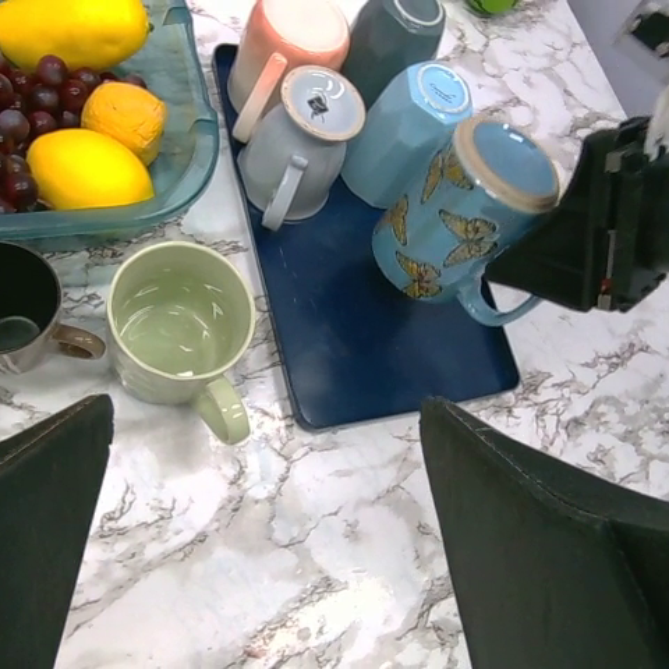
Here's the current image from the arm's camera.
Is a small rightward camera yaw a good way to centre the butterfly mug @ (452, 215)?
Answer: yes
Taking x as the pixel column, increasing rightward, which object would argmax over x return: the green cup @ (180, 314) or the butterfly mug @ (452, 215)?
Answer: the butterfly mug
